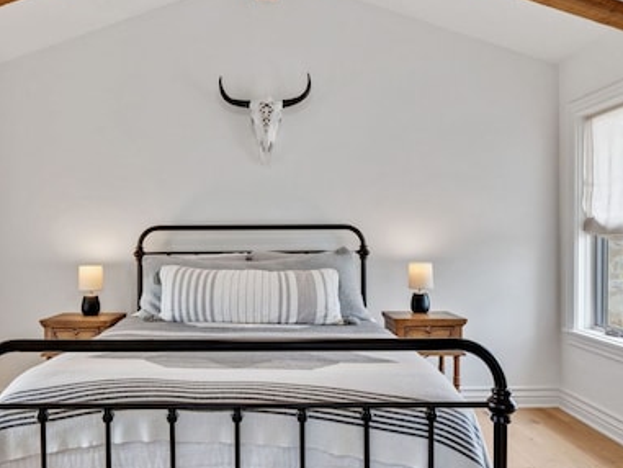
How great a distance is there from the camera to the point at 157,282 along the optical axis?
3.69 meters

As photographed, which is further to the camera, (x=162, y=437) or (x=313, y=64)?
(x=313, y=64)

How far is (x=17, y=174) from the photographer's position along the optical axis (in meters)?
4.18

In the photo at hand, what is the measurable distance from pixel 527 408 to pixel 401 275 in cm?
133

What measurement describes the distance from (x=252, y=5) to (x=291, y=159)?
1.19 m

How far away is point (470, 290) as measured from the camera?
4456mm

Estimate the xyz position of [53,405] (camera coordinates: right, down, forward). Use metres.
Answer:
(-0.75, 0.49, 1.62)

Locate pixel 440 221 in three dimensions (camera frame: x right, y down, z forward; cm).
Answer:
(95, -9, 445)

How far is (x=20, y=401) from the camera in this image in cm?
171

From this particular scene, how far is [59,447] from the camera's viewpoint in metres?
1.69

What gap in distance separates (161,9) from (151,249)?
5.90 feet

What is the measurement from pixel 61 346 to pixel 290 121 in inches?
117

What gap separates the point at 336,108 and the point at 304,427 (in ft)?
10.0

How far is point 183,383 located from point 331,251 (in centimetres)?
263

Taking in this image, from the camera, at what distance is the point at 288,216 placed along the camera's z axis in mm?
4321

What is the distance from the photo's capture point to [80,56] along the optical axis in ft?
13.9

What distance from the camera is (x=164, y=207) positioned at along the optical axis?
4257 millimetres

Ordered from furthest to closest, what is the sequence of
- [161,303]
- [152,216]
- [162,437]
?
[152,216], [161,303], [162,437]

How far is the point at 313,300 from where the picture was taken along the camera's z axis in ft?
11.1

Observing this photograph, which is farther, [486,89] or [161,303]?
[486,89]

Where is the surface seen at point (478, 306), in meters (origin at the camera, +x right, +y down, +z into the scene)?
(1.22, 0.54, 4.46)

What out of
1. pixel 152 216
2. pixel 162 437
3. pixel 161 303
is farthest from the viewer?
pixel 152 216

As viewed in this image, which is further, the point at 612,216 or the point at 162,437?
the point at 612,216
